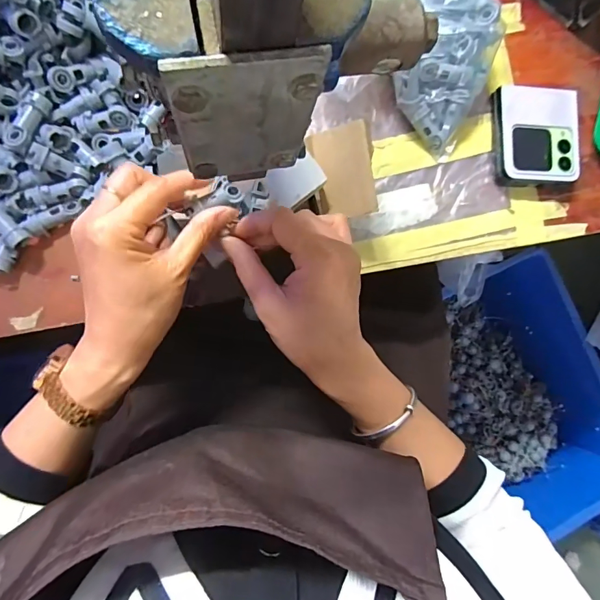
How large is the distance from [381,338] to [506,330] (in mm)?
760

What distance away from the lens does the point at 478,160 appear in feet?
1.31

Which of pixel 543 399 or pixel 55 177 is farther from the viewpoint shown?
pixel 543 399

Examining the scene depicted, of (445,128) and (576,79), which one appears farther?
(576,79)

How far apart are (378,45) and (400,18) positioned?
0.042 feet

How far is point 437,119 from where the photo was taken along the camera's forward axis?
0.37 metres

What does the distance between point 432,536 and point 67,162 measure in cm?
35.5

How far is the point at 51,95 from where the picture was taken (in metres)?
0.32

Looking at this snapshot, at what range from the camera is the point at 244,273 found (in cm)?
27.4

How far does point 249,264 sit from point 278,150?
0.316 feet

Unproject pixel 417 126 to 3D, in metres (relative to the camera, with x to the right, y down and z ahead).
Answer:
(0.105, -0.155, 0.371)

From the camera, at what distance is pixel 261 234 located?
0.28 meters

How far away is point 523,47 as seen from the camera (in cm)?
41.6

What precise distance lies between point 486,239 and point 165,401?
34.4cm

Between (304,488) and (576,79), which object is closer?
(304,488)

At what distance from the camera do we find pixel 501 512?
321 mm

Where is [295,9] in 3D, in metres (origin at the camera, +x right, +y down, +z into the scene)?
(-0.001, -0.077, 0.110)

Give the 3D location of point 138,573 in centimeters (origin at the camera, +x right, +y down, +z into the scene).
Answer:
(-7.6, 12.9, 19.5)

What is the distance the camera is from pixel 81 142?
32.9 centimetres

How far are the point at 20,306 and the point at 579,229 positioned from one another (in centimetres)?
50.7

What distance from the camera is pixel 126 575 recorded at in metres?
0.20

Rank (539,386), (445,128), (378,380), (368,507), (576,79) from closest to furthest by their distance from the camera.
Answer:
(368,507) < (378,380) < (445,128) < (576,79) < (539,386)

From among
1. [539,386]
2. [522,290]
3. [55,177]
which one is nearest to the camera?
[55,177]
